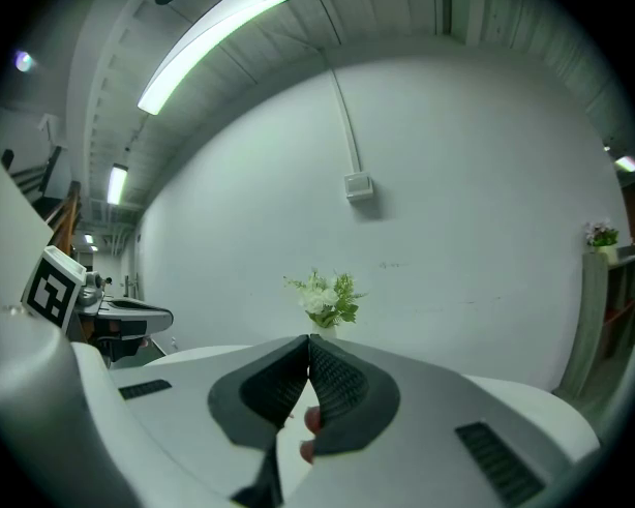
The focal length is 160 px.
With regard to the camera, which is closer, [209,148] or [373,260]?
[373,260]

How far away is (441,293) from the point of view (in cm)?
39.6

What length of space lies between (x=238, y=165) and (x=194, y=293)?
89.1 cm

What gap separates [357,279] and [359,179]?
32.3cm

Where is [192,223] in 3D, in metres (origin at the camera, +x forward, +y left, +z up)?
(0.950, 0.909, 0.225)

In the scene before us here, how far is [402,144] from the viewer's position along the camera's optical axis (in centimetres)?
45.3

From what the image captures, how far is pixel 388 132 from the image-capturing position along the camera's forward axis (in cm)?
47.2

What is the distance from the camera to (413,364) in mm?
393

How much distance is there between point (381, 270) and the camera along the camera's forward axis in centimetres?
47.2

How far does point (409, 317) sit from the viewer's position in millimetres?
426

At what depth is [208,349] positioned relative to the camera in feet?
1.674

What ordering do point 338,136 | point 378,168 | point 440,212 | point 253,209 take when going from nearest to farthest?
point 440,212 < point 378,168 < point 338,136 < point 253,209

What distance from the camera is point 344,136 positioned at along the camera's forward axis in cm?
53.6

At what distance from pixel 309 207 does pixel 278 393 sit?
1.878ft

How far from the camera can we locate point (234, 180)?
2.543ft

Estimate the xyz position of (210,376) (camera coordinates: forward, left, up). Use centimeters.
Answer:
(34.9, 33.2, -38.0)

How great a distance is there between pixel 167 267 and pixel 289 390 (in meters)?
1.817

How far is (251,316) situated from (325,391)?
0.698 meters

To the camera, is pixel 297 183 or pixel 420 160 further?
pixel 297 183

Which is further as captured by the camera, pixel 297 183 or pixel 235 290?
pixel 235 290

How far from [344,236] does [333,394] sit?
1.573 ft

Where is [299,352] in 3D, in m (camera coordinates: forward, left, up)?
(0.093, 0.012, -0.065)

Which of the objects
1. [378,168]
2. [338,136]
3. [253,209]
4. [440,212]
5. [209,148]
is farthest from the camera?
[209,148]
